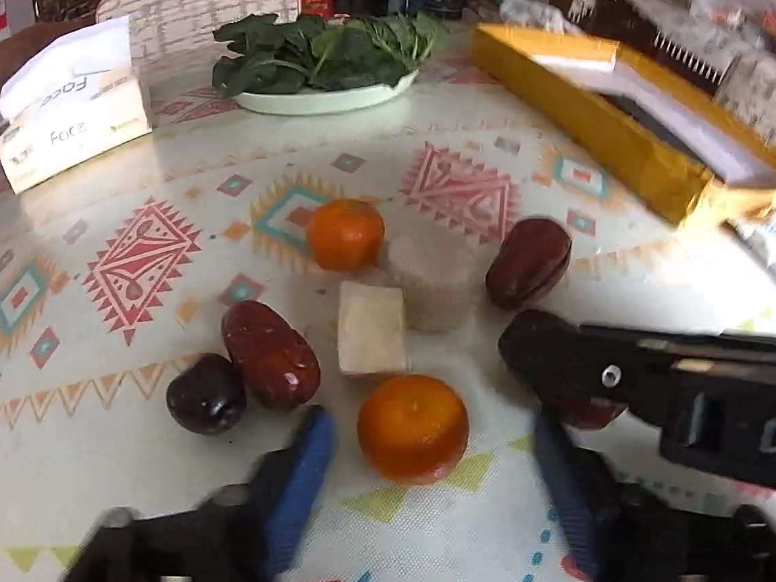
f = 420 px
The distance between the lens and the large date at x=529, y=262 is 16 centimeters.
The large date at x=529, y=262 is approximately 3 centimeters in width.
